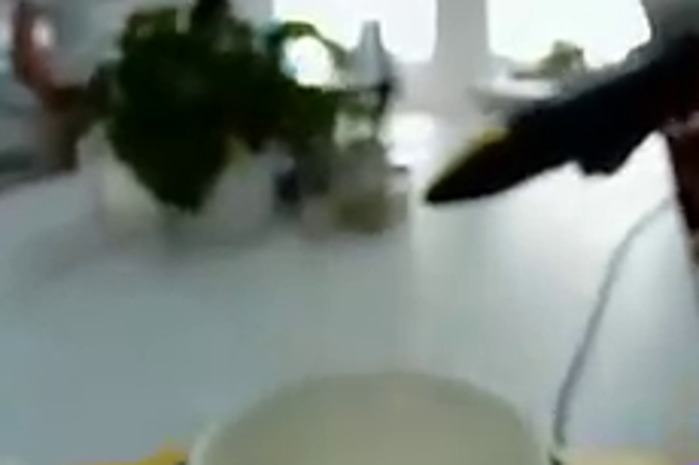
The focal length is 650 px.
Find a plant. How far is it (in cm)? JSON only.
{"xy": [196, 92], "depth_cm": 71.1}
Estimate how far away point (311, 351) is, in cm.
52.1
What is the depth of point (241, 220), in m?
0.821
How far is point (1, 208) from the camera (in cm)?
106.3
